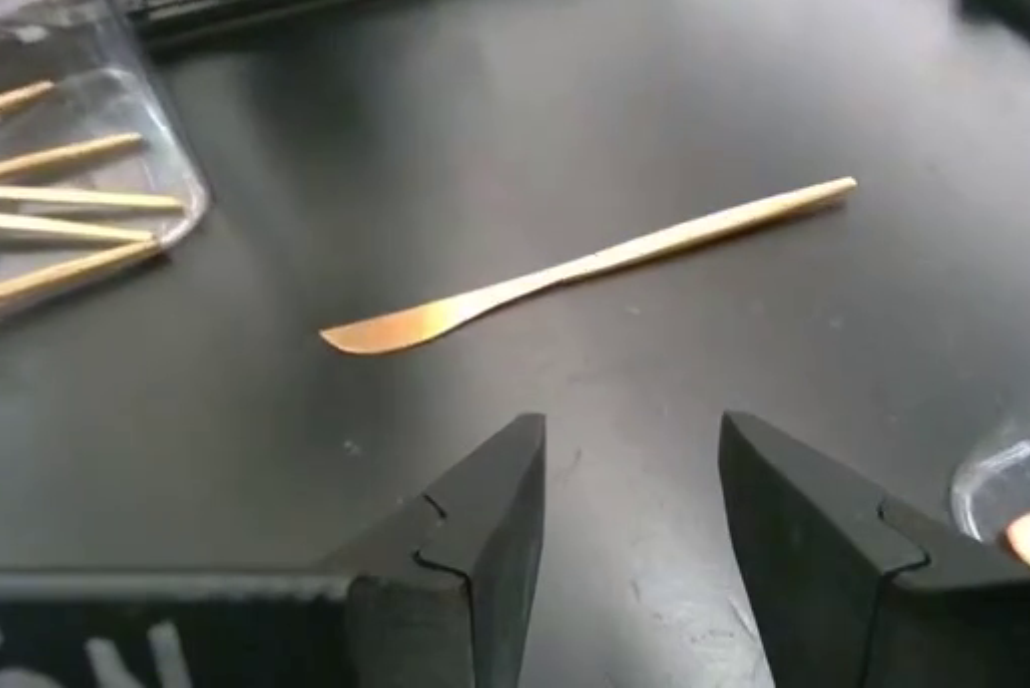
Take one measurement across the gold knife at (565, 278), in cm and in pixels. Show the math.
True size ≈ 22.3 cm
Endpoints: (335, 348), (848, 194)
Size in the image = √((848 - 335)² + (348 - 194)²) = 536 px
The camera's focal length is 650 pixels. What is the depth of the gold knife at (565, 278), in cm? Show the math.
Distance = focal length · true size / size in the image = 650 · 22.3 / 536 = 27.0 cm
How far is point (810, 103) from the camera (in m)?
0.320
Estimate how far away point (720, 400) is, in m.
0.229
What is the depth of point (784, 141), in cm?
30.4
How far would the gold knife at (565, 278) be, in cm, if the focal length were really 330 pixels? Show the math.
Distance = focal length · true size / size in the image = 330 · 22.3 / 536 = 13.7 cm
